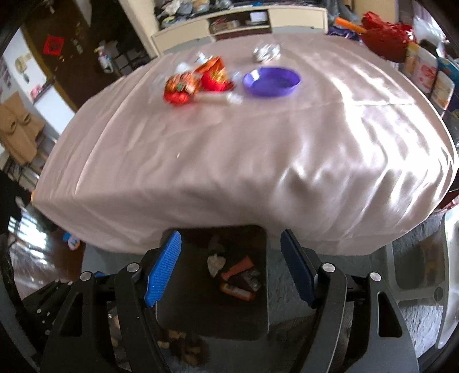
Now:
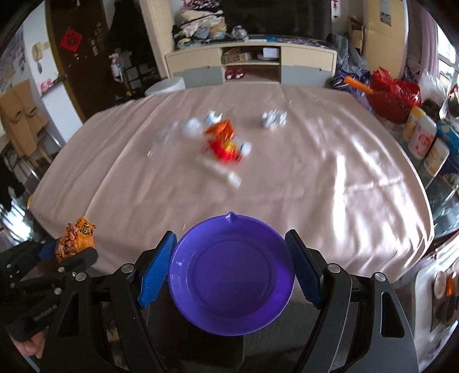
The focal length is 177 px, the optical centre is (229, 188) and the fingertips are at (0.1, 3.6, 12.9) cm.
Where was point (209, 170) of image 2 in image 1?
[203, 100]
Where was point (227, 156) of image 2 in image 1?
[220, 83]
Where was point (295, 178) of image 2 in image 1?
[299, 95]
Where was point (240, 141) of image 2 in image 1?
[233, 70]
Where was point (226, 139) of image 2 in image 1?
[218, 71]
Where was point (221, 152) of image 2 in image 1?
[215, 83]
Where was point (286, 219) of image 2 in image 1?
[296, 128]
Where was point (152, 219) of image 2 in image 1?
[144, 155]
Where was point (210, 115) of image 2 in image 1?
[201, 57]
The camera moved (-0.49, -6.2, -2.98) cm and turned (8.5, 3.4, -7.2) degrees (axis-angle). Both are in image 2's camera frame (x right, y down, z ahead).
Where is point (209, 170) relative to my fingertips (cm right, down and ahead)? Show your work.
Same point in image 1: (203, 100)
Lens distortion: too large to triangulate
Estimated depth ≈ 26.0 cm
Right of the camera = (x - centre x) · depth / focal length = (209 - 229) · 26.0 / 177 = -2.9 cm
Down from the camera = (y - centre y) · depth / focal length = (170 - 188) · 26.0 / 177 = -2.6 cm
Offset = (right, down, depth) - fingertips = (-2.9, -2.6, 26.0) - (0.1, 3.6, 12.9) = (-3.0, -6.2, 13.1) cm
Between the fingers? no
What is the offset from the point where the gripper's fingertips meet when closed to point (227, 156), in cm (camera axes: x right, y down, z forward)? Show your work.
Same point in image 1: (220, 83)
Lens distortion: too large to triangulate
Estimated depth ≈ 25.4 cm
Right of the camera = (x - centre x) · depth / focal length = (227 - 229) · 25.4 / 177 = -0.3 cm
Down from the camera = (y - centre y) · depth / focal length = (156 - 188) · 25.4 / 177 = -4.6 cm
Offset = (right, down, depth) - fingertips = (-0.3, -4.6, 25.4) - (0.1, 3.6, 12.9) = (-0.4, -8.2, 12.5) cm
Between the fingers? no
